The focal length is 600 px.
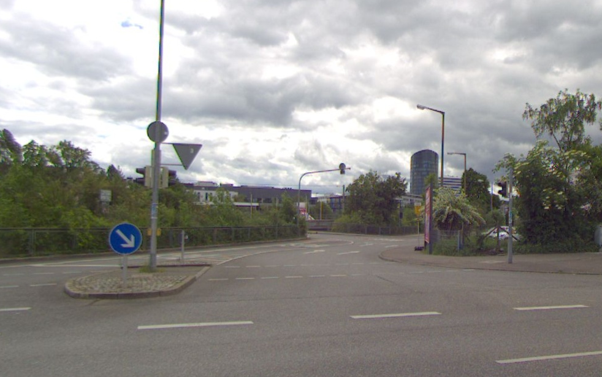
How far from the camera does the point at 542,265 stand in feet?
60.8

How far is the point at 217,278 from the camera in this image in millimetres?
14893

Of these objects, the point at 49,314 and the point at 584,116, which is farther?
the point at 584,116

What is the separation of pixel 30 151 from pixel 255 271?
1635 cm

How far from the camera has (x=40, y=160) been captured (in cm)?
2876

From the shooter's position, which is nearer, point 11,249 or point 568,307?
point 568,307

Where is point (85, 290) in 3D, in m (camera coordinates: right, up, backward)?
(-3.85, -1.78, -11.62)

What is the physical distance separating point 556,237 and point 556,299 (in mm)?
14476

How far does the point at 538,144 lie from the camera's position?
2363 cm

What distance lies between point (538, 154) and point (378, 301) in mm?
15875

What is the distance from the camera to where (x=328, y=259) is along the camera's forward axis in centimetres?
2285

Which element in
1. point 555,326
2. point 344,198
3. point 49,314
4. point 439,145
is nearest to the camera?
point 555,326

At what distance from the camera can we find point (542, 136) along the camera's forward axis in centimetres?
2332

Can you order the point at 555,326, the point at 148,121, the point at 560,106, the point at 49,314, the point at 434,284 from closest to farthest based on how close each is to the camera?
the point at 555,326, the point at 49,314, the point at 434,284, the point at 148,121, the point at 560,106

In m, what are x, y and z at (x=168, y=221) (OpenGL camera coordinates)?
(-7.49, -1.89, -36.31)

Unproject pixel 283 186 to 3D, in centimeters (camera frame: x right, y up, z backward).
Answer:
(-137, 10, -5390)

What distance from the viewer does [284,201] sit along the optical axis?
5365cm

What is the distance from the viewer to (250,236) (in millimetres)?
43471

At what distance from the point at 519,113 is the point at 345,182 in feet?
166

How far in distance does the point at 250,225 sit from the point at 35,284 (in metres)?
30.5

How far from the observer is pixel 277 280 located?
1423 centimetres

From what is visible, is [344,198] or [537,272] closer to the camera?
[537,272]

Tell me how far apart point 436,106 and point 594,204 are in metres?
20.8
